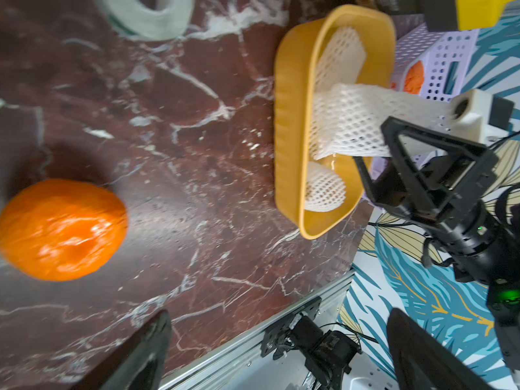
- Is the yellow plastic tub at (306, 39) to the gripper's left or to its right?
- Right.
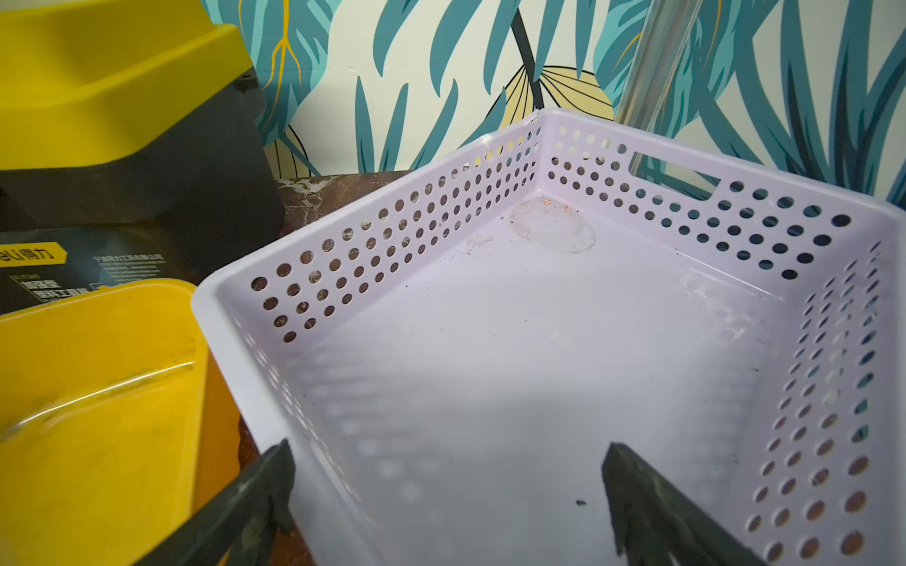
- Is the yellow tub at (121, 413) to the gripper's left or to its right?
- Left.
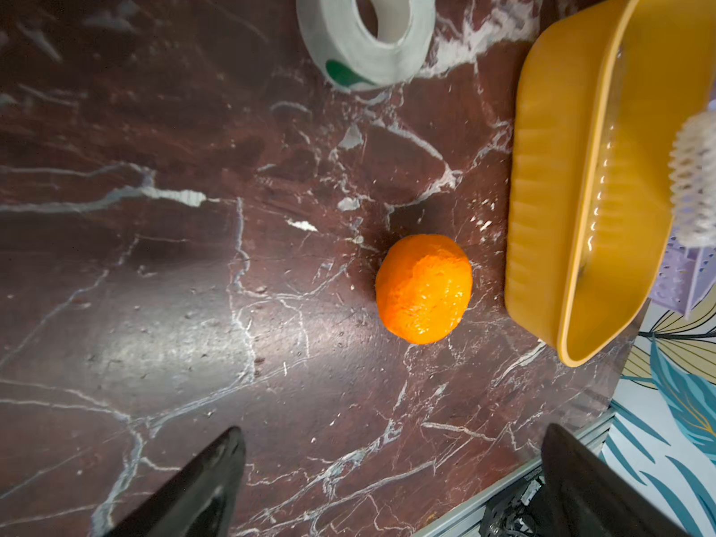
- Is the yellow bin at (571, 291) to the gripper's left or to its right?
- Right.
